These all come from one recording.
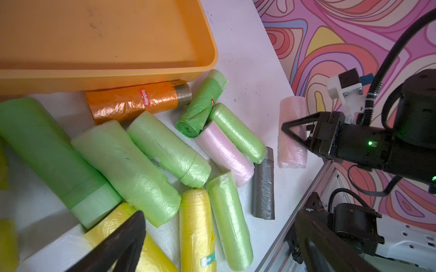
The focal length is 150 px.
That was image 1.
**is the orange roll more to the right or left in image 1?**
Left.

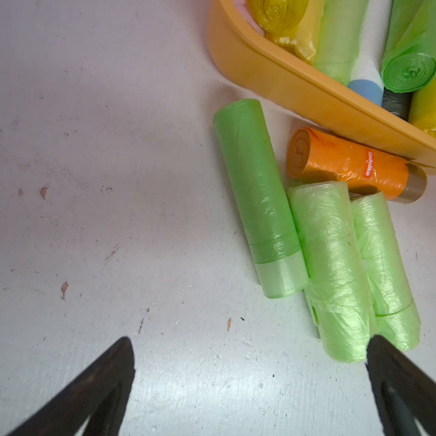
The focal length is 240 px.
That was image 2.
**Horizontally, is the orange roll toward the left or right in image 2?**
Right.

